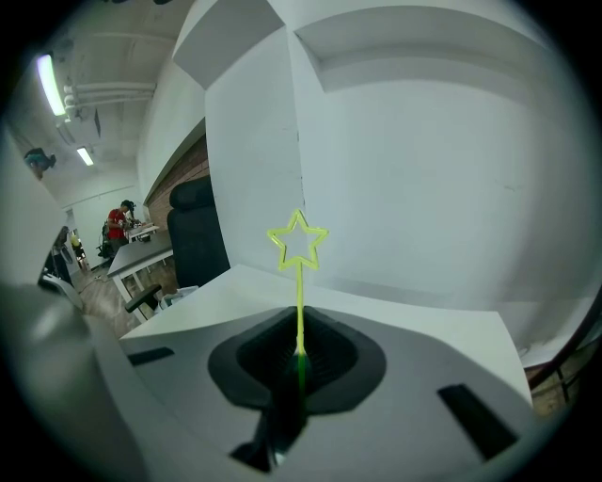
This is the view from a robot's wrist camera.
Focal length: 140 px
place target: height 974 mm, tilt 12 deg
Assess if the spot at column 329, row 126 is at a larger distance from the camera than the spot at column 236, row 311. True or false?

True

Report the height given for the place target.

The place target's height is 974 mm.

Need depth of the spot at column 419, row 209 from the camera. Round it. Reply in plain English.

Roughly 32cm.

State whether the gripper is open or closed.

Closed, or nearly so

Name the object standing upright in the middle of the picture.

It is a thin yellow-green stick with a star outline on top.

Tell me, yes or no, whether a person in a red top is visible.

Yes

